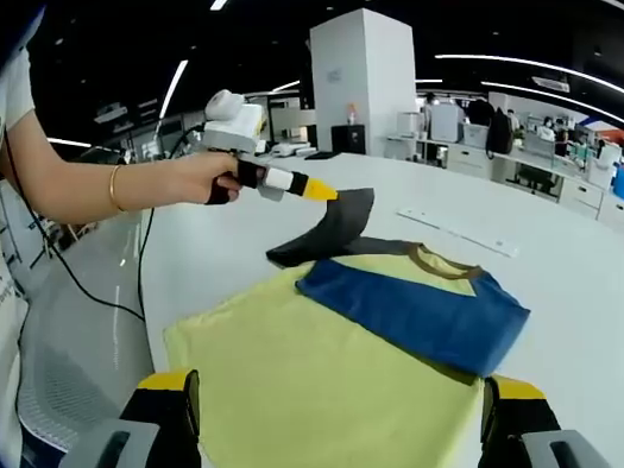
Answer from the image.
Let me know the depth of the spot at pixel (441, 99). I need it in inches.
78.5 inches
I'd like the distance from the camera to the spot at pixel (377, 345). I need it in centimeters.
25.5 centimeters
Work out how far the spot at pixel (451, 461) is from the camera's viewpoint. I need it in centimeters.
11.7 centimeters
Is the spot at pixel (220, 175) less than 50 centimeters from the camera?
Yes
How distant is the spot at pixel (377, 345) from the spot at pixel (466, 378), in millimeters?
108 millimeters
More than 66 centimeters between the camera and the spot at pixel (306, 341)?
No
